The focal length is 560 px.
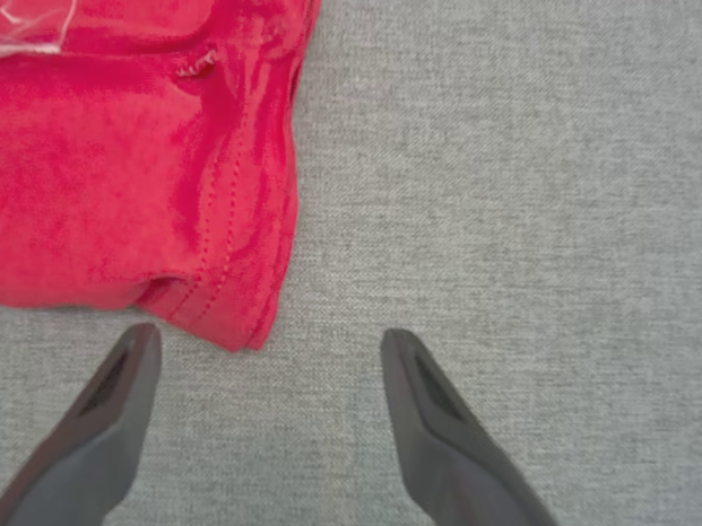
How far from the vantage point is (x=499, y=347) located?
146 millimetres

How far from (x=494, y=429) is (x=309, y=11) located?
118mm

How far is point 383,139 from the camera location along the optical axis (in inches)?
5.98

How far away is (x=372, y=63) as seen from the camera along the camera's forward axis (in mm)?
156

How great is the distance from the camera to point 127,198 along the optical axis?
12.4cm

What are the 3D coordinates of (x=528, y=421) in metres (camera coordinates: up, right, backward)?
(-0.039, 0.043, -0.144)

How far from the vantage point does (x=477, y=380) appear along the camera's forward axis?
0.14 m

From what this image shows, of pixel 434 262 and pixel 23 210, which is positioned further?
pixel 434 262

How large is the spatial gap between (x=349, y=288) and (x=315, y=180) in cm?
3.0

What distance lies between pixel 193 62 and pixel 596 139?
4.19 inches

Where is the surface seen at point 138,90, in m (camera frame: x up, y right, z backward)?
(0.042, -0.051, -0.129)

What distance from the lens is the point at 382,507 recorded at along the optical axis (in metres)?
0.14

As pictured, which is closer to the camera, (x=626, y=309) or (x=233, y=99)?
(x=233, y=99)

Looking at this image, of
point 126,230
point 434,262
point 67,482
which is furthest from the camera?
point 434,262

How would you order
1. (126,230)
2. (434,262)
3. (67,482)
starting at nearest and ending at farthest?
(67,482), (126,230), (434,262)

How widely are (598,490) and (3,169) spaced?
164mm

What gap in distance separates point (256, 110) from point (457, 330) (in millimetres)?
73

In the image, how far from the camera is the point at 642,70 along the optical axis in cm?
16.6

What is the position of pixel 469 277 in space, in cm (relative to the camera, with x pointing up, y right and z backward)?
(-0.4, 2.9, -14.8)

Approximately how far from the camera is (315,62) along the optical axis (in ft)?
0.50

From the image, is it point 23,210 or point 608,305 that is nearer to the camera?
point 23,210

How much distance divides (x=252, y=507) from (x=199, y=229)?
0.07 metres

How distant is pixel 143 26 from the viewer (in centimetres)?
13.2
